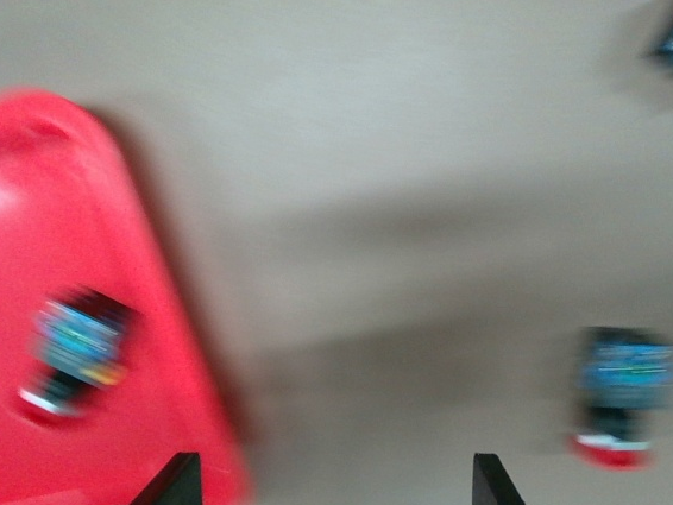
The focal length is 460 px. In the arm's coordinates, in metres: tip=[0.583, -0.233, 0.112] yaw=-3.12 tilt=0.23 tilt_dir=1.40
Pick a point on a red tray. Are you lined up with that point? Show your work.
Red tray: at (67, 225)
Going straight down, the gripper lands at: (358, 332)
Offset right in the picture ≈ -0.165 m
Offset up in the picture ≈ 0.068 m
Picture right, in the arm's axes = (cos(yaw), sin(yaw)) = (cos(-3.12), sin(-3.12)) = (-1.000, -0.022)
Picture up, in the arm's axes = (-sin(yaw), cos(yaw)) = (0.022, -1.000)
Move = offset right · picture right + offset up · picture up = -0.165 · (-1.000, -0.022) + 0.068 · (0.022, -1.000) = (0.166, -0.064) m
Target = tip + move = (0.583, -0.233) + (0.166, -0.064) = (0.749, -0.297) m
Distance to move = √(0.166² + (-0.064)²) = 0.178 m
Lined up (within 0.02 m)? 0.178 ≥ 0.02, so no
